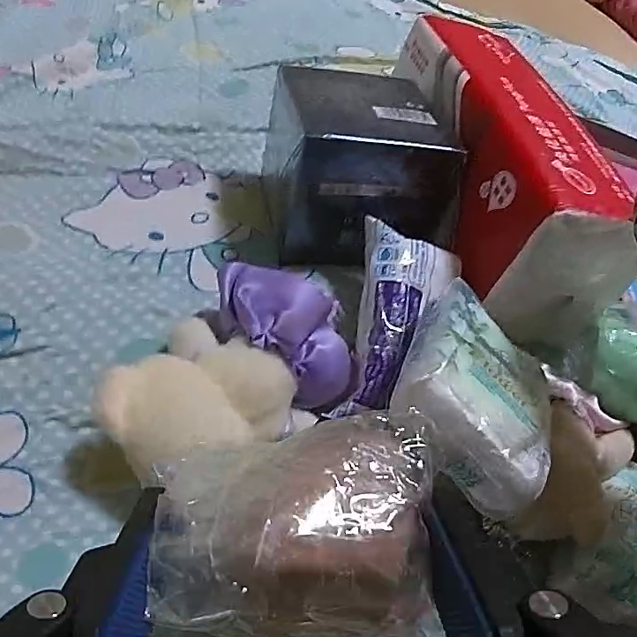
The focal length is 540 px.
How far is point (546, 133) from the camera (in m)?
0.21
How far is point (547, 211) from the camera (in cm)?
18.1
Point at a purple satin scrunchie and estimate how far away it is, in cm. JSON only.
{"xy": [284, 325], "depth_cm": 18.2}
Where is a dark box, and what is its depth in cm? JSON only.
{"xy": [363, 167], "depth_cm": 21.6}
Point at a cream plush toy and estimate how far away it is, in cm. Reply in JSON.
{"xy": [183, 400], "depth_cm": 16.0}
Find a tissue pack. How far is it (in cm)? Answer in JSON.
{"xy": [474, 396], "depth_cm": 14.6}
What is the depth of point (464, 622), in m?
0.08
